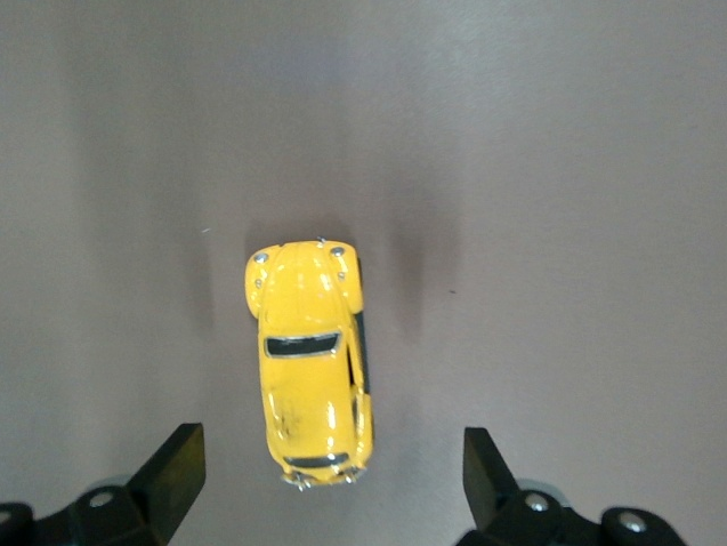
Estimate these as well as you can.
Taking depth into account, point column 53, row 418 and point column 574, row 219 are 260 mm apart.
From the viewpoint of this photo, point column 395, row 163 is 192 mm away.
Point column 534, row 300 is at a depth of 201 mm.
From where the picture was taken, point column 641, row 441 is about 211 mm away.
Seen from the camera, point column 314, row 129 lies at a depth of 190 mm.
